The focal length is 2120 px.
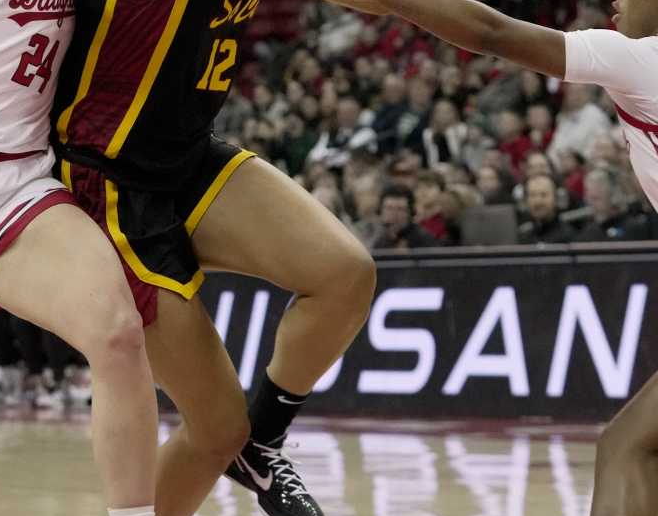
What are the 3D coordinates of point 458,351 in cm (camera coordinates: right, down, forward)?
(83, 60, 1364)

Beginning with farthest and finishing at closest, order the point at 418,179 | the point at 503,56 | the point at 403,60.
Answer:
the point at 403,60
the point at 418,179
the point at 503,56

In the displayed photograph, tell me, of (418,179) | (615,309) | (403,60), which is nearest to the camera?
(615,309)

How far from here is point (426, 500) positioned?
9140mm

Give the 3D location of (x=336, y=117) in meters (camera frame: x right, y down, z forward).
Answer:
(0.07, -1.24, 18.67)

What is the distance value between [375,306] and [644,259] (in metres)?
2.00

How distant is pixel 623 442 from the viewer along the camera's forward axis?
15.8 feet

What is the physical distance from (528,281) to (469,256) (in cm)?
57

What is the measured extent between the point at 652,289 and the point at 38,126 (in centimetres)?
787

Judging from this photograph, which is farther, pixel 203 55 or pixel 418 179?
pixel 418 179

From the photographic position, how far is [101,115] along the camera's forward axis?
17.5ft

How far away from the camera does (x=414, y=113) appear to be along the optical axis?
18.1 metres

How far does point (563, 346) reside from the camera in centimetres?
1309

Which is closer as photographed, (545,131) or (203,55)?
(203,55)

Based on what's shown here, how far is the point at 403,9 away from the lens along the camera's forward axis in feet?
15.5

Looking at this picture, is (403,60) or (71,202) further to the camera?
(403,60)

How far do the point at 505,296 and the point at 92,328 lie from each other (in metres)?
8.69

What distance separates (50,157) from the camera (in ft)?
17.4

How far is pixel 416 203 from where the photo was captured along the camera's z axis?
15.2 meters

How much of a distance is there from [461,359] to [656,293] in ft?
5.04

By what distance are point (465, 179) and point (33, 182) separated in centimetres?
1097

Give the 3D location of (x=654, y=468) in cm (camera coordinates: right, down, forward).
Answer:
(74, 48, 481)

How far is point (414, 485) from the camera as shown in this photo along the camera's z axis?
9791 mm
